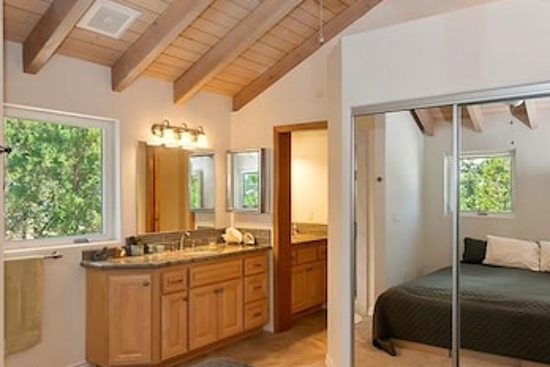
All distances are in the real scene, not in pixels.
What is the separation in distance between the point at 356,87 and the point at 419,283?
146cm

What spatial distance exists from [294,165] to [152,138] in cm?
233

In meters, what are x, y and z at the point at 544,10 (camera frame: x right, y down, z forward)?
(1.51, -0.96, 2.40)

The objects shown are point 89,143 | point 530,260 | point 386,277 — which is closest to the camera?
point 530,260

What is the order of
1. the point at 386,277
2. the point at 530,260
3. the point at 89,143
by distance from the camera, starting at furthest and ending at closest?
the point at 89,143 > the point at 386,277 > the point at 530,260

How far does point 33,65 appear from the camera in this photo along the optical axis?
343 cm

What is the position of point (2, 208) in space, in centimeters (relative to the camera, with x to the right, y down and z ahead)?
(-126, 12, 229)

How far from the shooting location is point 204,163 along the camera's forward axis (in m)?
4.76

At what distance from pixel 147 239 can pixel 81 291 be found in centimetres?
67

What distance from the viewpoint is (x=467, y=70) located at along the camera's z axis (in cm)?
270

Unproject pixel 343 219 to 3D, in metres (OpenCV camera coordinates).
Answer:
(0.53, 0.27, 3.39)

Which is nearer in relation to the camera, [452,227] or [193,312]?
[452,227]

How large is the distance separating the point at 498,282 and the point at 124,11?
10.4ft

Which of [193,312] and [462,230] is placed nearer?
[462,230]

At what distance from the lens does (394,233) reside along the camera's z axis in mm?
3262

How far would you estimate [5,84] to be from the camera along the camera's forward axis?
3.39 metres

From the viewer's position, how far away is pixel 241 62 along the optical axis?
4450 millimetres

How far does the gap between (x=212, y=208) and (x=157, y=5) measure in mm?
2052

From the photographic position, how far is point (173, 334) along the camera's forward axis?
146 inches

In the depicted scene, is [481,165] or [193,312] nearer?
[481,165]

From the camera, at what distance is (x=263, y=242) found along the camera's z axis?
471 centimetres

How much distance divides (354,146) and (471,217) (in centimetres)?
98

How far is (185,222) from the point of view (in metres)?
4.57
